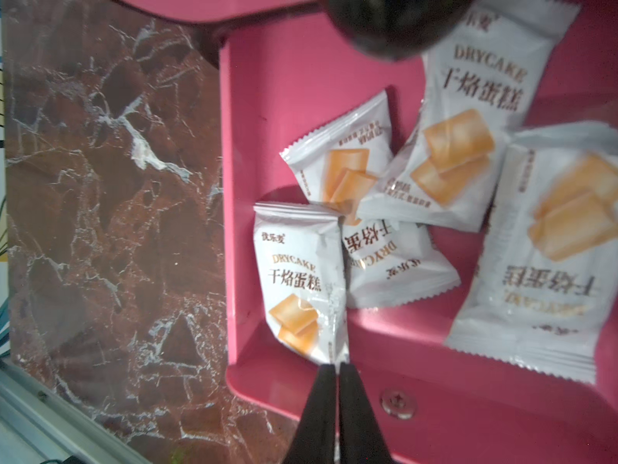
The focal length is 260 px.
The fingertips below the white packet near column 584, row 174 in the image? Yes.
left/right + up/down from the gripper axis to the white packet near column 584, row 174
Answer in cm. It's 7.8 cm to the right and 6.5 cm up in the gripper's frame.
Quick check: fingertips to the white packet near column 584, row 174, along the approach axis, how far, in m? It's 0.018 m.
